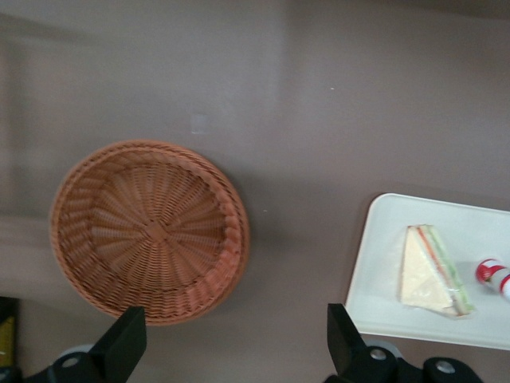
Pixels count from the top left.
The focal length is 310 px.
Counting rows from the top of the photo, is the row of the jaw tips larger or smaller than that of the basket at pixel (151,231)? Larger
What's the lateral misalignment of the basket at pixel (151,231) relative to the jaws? Left by 16.0 centimeters
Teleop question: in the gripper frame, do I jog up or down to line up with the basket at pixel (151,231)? Down
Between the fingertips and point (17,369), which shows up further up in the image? The fingertips
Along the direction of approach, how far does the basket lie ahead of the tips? 34.0 centimeters
